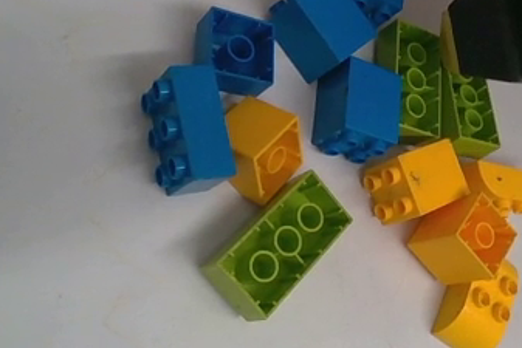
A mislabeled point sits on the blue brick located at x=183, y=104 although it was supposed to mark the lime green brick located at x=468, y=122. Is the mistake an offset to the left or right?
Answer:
left
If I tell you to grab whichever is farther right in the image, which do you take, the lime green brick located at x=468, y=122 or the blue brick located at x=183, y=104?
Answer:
the lime green brick
